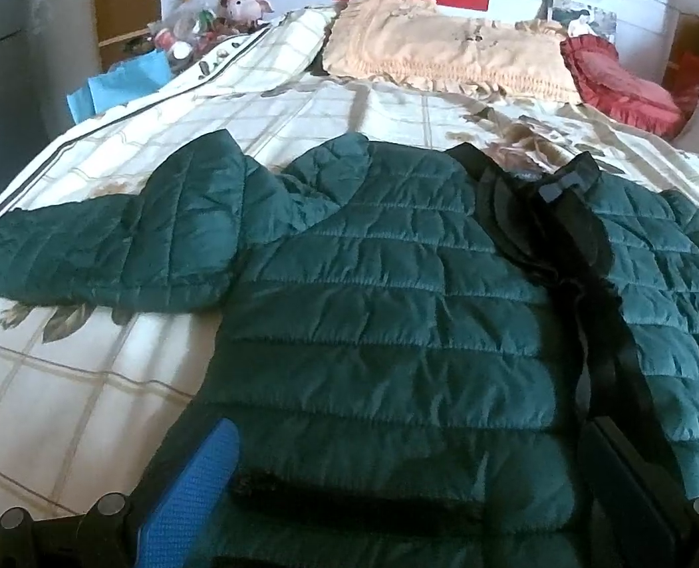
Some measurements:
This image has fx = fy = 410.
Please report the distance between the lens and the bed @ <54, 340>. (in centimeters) Somewhere near 26.7 cm.
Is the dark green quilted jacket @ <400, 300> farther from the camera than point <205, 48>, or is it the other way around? Point <205, 48> is the farther one.
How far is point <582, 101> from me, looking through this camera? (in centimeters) That's 84.2 cm.
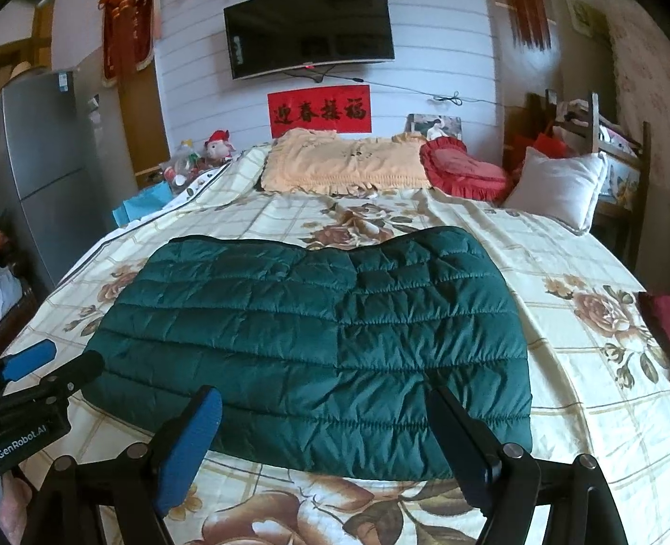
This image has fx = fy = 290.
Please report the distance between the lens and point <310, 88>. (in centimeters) Somewhere near 120.9 cm.
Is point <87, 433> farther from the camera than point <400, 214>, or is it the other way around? Point <400, 214> is the farther one.
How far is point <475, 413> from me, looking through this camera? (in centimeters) That's 16.9 cm.
